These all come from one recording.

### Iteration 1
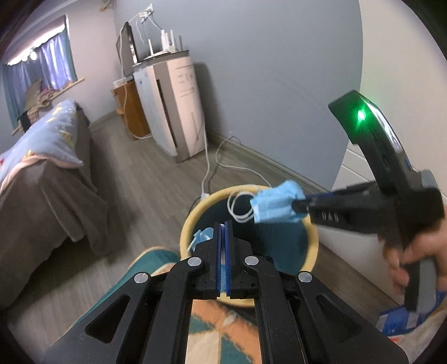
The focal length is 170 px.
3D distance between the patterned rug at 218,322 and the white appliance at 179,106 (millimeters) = 862
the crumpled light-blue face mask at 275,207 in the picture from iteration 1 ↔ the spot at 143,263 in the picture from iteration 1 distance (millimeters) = 279
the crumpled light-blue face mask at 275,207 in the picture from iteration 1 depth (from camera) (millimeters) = 216

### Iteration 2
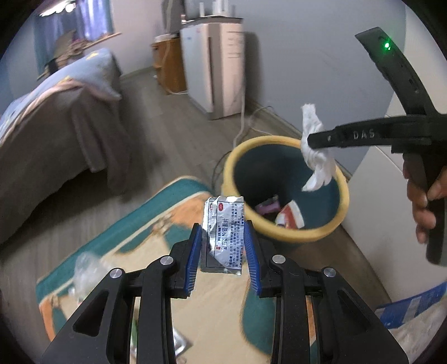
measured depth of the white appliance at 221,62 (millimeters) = 706
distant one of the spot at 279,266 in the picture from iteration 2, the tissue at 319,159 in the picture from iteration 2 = tissue at 319,159 in the picture from iteration 2

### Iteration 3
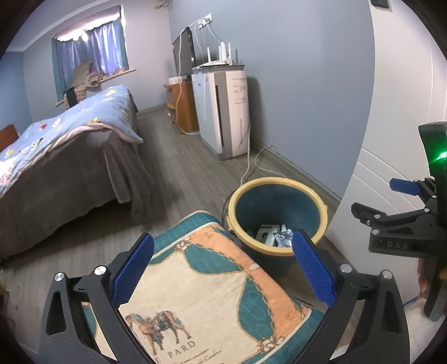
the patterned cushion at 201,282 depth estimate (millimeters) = 313
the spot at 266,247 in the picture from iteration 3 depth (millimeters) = 331
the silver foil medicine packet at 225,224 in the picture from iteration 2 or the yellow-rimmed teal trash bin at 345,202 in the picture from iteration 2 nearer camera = silver foil medicine packet
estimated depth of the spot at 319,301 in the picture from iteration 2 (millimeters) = 54
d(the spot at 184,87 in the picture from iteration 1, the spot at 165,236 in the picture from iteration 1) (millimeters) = 692
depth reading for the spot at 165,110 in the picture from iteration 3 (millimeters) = 2566
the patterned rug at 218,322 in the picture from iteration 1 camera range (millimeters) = 212
